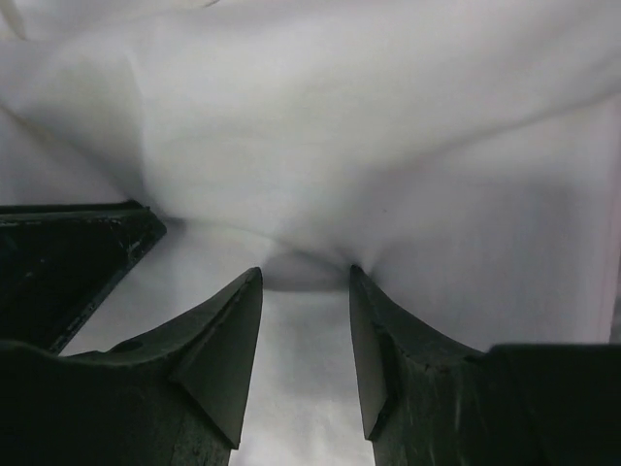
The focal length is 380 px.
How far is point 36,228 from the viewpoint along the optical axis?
5.06 inches

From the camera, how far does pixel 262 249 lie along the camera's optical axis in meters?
0.15

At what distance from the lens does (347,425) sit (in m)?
0.17

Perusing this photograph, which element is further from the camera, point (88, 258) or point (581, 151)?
point (88, 258)

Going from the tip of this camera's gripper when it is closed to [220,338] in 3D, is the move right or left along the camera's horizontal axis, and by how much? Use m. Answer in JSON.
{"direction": "left", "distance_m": 0.018}

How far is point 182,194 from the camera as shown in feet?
0.51

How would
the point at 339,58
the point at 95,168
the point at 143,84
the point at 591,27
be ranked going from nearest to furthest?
the point at 591,27 → the point at 339,58 → the point at 143,84 → the point at 95,168

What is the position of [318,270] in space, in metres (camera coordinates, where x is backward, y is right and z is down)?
(-0.151, 0.000, 0.016)

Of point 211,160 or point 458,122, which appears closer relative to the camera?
point 458,122

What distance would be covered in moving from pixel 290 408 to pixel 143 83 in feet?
0.49

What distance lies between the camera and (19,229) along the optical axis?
0.13 metres

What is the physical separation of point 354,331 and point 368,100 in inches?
3.04

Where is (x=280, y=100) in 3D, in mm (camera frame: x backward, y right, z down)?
(-131, -13, -45)

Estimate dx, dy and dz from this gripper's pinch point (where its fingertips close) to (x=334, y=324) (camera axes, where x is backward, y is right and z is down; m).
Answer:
(-0.010, 0.012, 0.020)

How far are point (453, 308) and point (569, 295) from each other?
3.6 cm

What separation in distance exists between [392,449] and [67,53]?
0.587ft

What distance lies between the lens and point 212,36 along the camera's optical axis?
13.3 centimetres

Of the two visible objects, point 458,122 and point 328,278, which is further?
point 328,278

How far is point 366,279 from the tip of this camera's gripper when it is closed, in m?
0.03

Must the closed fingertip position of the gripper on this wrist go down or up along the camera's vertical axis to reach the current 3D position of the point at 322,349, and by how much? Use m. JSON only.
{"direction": "down", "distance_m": 0.032}

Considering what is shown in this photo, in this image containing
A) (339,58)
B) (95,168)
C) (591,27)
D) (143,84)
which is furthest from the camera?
(95,168)

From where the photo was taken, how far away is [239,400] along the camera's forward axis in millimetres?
110

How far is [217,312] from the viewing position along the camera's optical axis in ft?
0.32

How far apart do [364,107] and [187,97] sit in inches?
2.58

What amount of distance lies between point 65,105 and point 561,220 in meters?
0.19

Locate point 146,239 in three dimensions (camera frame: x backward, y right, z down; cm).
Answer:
(-15.3, -6.9, 0.3)

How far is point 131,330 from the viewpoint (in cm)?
18.7
